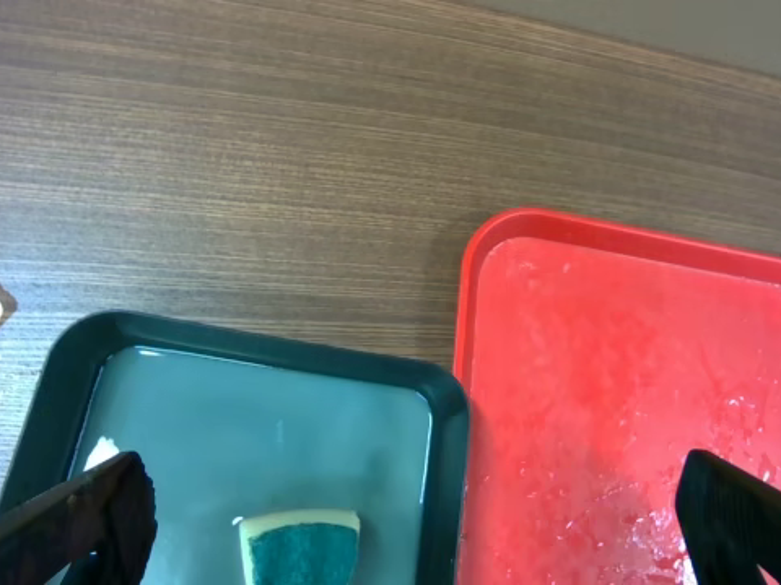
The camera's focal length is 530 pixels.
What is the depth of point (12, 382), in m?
0.25
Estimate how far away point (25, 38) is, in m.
0.30
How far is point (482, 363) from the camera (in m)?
0.30
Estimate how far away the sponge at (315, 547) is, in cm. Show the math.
Actual size: about 5.0 cm
Edges: (241, 547), (357, 547)
Apparent size = 357 - 241 = 116 px
Depth = focal length * actual size / apparent size = 530 * 5.0 / 116 = 22.8 cm
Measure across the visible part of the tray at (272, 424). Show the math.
Actual size: about 19.0 cm
Edges: (24, 428), (460, 502)
Apparent size = sqrt((460 - 24)^2 + (502 - 428)^2) = 442 px
